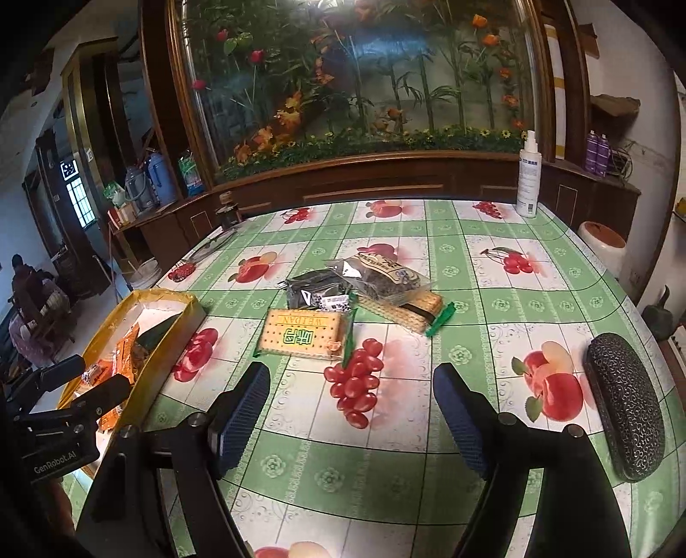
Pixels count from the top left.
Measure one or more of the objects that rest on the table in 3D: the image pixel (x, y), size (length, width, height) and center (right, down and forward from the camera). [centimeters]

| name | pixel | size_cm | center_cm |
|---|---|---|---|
| biscuit packet | [425, 313] | [9.7, 4.6, 2.0] | [6.6, 3.4, 27.1] |
| biscuit packet | [301, 333] | [10.0, 4.4, 3.0] | [-3.9, 6.0, 25.8] |

